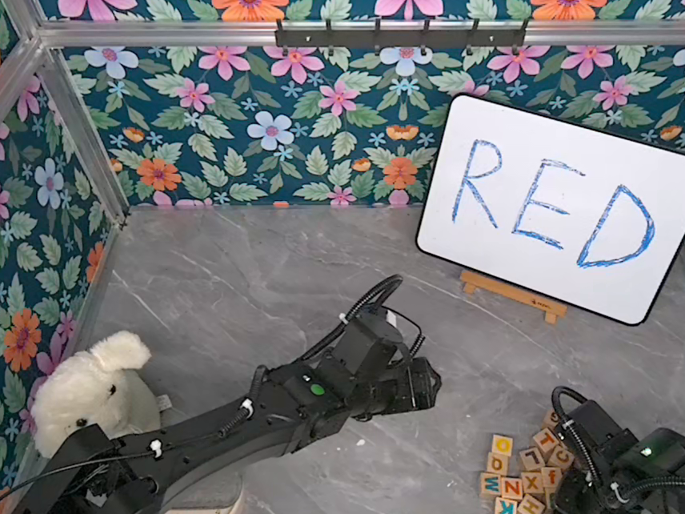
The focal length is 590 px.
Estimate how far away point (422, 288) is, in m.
1.103
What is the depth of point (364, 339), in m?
0.641
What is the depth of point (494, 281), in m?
1.044
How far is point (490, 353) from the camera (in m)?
1.016
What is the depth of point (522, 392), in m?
0.969
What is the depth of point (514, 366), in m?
1.001
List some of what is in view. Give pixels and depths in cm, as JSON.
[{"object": "white whiteboard with RED", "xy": [603, 240], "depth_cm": 95.1}]
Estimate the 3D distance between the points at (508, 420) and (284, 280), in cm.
47.6
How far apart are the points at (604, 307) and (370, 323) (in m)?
0.496
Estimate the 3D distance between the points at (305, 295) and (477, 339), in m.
0.324
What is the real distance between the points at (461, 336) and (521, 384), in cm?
13.3
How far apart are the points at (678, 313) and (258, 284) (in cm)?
78.0
